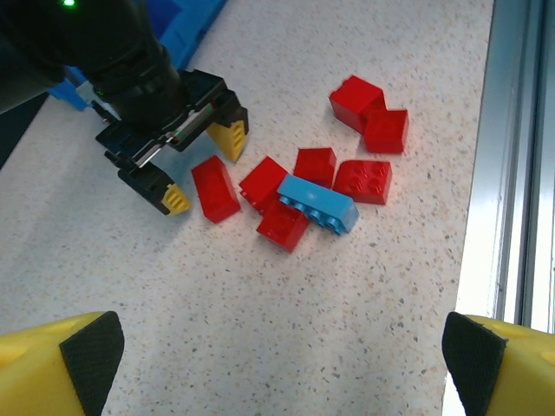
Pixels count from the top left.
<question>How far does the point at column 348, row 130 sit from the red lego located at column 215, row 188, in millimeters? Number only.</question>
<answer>140</answer>
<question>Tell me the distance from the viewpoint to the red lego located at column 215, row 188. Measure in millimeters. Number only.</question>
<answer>330</answer>
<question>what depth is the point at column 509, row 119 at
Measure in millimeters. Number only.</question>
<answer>270</answer>
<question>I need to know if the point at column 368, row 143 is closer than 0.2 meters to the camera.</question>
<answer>No.</answer>
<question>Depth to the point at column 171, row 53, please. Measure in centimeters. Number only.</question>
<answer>43.6</answer>
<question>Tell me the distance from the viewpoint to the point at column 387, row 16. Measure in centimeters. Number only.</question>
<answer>37.0</answer>
